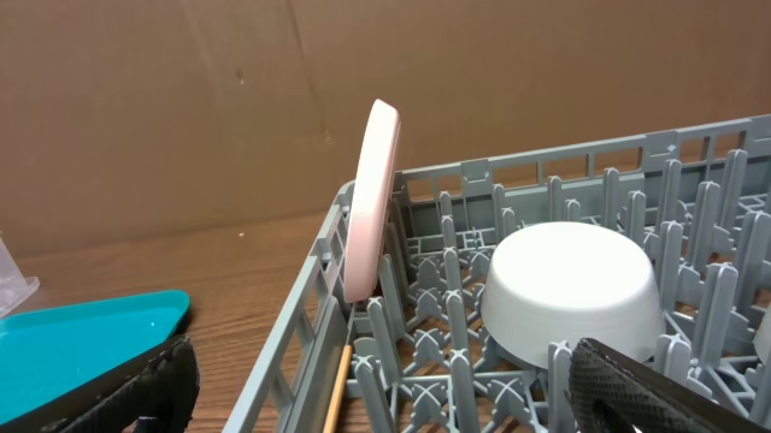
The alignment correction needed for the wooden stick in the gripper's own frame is three centimetres to the left and seventeen centimetres down.
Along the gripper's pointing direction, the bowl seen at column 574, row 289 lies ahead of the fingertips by twelve centimetres.
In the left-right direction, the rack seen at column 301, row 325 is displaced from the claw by six centimetres to the left.
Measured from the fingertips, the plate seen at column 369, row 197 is eighteen centimetres away.
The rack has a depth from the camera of twenty-seven centimetres.
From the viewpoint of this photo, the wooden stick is twenty-nine centimetres away.
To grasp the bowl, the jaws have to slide right.
